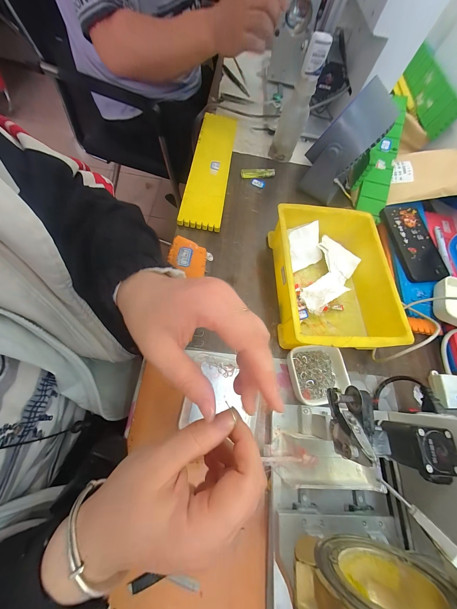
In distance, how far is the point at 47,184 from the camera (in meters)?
0.21

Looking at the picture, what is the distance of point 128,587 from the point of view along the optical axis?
0.23 meters

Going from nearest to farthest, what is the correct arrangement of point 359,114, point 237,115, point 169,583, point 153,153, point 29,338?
point 29,338, point 169,583, point 359,114, point 237,115, point 153,153

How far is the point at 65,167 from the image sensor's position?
0.750 feet

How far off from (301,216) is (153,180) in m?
1.24

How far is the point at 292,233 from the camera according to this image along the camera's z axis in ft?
1.23

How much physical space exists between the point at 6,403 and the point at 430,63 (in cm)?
119.7

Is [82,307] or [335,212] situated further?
[335,212]

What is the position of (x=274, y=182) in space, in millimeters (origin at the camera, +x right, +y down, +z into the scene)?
(109, -291, 510)

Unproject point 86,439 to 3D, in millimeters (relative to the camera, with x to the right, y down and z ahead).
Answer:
(-208, 197, 312)

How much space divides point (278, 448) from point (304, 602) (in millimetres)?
129

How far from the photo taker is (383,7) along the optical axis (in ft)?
1.25

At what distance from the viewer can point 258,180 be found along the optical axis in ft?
1.62

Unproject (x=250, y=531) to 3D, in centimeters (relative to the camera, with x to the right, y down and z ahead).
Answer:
(2.6, 26.6, 25.1)

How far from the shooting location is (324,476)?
0.882ft

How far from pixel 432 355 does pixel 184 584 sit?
48.7cm

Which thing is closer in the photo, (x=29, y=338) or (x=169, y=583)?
(x=29, y=338)

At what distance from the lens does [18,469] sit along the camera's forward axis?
19.4 centimetres

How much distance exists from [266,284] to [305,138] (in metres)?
0.46

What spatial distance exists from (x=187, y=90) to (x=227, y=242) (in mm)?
708

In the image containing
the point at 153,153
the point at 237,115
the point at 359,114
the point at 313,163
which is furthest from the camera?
the point at 153,153

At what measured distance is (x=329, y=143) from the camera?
392 millimetres
